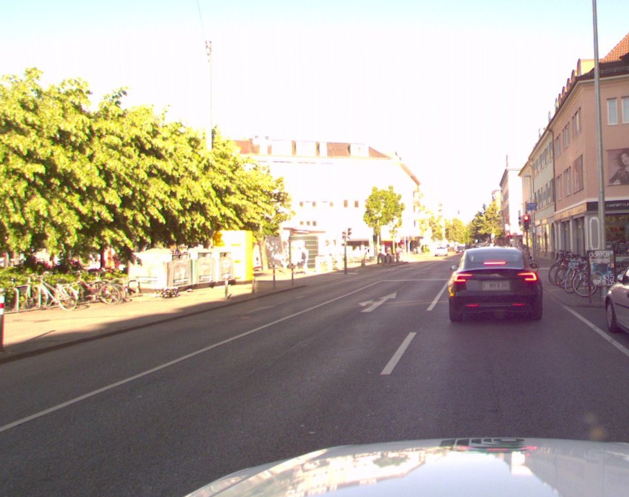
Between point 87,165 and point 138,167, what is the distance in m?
2.36

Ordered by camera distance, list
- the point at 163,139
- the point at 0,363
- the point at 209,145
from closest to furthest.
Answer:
the point at 0,363, the point at 163,139, the point at 209,145

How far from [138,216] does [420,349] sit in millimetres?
15078

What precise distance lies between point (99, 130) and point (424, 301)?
12166 mm

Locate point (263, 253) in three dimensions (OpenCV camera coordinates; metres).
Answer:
(-3.12, 0.35, 40.96)

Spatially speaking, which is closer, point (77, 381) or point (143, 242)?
point (77, 381)

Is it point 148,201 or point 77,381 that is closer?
point 77,381

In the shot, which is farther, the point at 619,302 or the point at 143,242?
the point at 143,242

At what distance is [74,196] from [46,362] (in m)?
11.1

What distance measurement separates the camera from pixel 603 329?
25.8ft

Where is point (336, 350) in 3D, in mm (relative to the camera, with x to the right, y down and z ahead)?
(402, 1483, 7937)

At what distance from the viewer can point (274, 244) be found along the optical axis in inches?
1931

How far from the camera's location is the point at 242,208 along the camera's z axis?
27.0 metres

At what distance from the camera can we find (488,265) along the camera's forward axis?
9.17 metres

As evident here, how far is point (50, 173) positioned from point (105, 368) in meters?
11.1

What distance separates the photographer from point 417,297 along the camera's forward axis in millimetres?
15060

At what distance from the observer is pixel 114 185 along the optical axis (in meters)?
19.6

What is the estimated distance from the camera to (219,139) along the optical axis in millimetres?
28273

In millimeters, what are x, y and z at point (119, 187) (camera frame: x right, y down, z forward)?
(-5823, -1957, 19497)

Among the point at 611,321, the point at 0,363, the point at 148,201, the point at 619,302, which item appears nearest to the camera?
the point at 619,302

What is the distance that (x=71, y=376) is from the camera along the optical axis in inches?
322

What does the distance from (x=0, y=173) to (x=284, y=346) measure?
37.0ft

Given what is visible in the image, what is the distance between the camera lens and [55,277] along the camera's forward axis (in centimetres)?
1830
